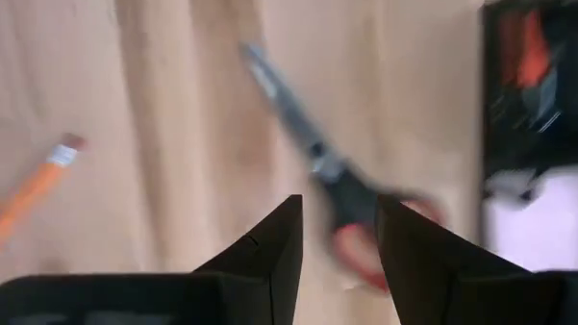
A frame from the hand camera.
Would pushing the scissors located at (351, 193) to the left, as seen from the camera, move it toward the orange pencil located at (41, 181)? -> yes
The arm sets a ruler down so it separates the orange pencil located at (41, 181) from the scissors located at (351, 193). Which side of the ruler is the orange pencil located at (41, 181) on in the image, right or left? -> left
